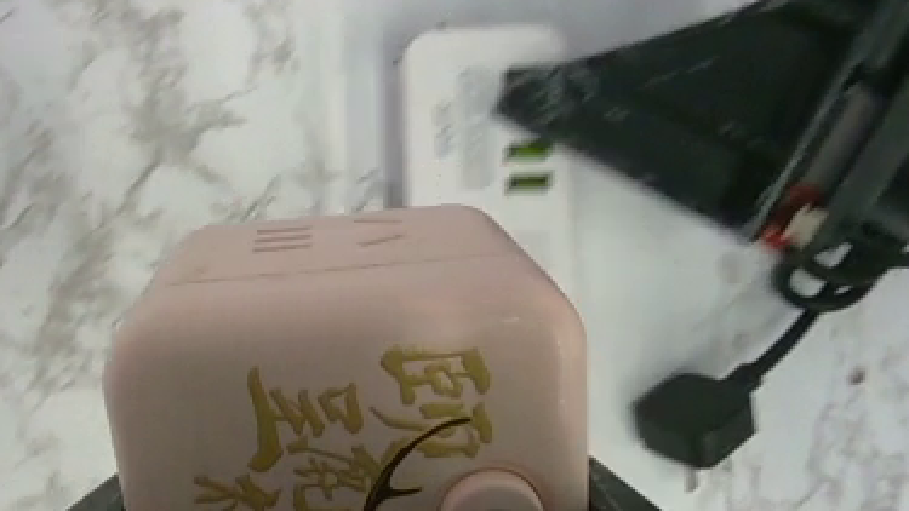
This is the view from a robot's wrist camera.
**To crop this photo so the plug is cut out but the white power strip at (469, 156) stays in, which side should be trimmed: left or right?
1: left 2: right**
2: right

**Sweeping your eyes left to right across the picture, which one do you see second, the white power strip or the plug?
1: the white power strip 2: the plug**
2: the plug

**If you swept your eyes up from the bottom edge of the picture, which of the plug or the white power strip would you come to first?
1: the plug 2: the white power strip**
1: the plug

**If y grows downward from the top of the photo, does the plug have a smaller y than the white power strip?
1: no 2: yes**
1: no

